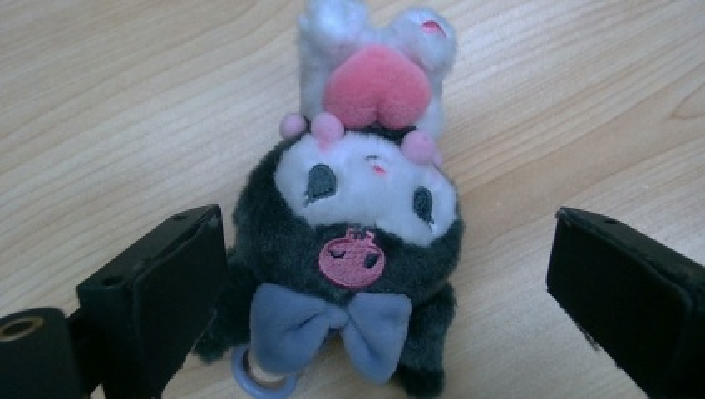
### Find a plush toy and give the pixel. Not visible? Then just say "none".
(358, 225)

### Can you tell if the table at (100, 107) is more than 10 cm away from the camera? Not visible? Then just say "none".
yes

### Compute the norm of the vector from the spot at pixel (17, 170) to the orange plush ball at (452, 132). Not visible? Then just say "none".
none

### Which is nearer to the camera, would you say: the blue bow or the spot at pixel (494, 105)? Not visible? Then just say "none".
The blue bow, I think.

### Looking at this photo, what's the depth of the spot at pixel (243, 145)?
About 15.6 cm from the camera.

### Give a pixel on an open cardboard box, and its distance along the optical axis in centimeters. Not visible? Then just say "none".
none

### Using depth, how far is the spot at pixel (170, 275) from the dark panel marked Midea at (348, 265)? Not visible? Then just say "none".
none

